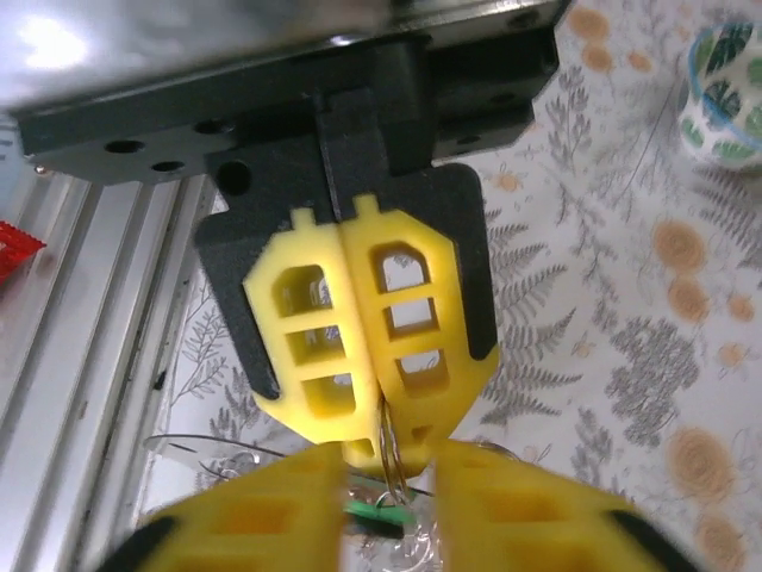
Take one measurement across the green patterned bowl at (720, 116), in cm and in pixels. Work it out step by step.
Real size ≈ 10.5 cm
Edge pixels: (720, 26), (720, 165)
Size in the image = 165 - 26 = 139 px
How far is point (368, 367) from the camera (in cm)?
9.3
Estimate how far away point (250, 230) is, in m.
0.085
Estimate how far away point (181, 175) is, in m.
0.100
